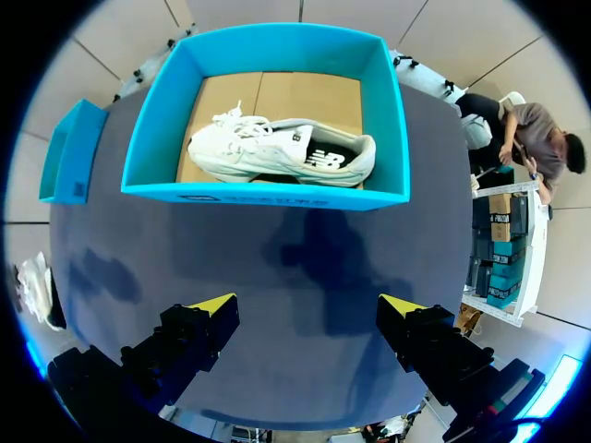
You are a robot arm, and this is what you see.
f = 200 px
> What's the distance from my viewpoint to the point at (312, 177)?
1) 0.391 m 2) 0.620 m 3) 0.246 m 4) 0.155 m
3
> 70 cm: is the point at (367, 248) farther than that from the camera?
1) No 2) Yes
1
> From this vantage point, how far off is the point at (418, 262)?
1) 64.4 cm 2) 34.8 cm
2
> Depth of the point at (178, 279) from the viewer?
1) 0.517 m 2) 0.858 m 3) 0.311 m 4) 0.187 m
3
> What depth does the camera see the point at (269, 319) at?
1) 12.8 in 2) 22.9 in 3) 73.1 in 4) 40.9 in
1
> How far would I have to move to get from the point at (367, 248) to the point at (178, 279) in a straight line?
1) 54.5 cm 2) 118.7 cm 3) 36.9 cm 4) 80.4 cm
3
